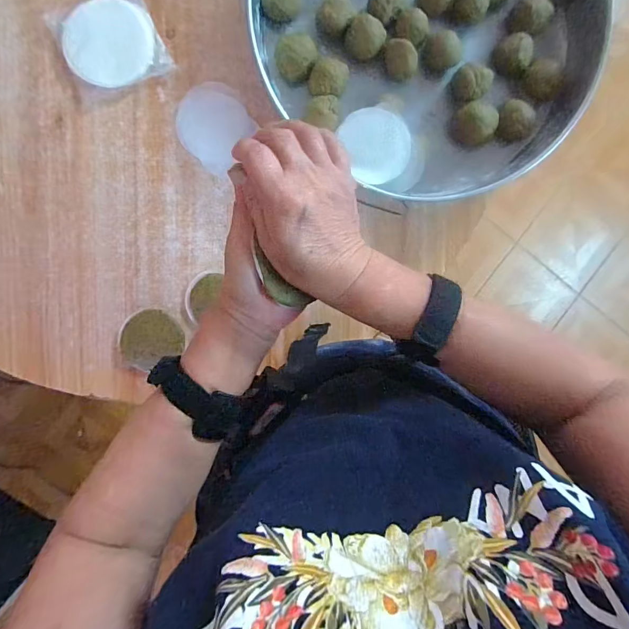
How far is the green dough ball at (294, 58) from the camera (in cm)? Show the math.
Opposite edges: (296, 32), (296, 85)
Real size ~ 6.7 cm
Apparent size = 85 - 32 = 53 px
Focal length ~ 380 px
Depth = focal length * real size / apparent size = 380 * 6.7 / 53 = 48.0 cm
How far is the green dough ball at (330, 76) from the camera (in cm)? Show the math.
Opposite edges: (309, 76), (349, 75)
Real size ~ 5.1 cm
Apparent size = sqrt((349 - 309)**2 + (76 - 75)**2) = 40 px
Depth = focal length * real size / apparent size = 380 * 5.1 / 40 = 48.4 cm
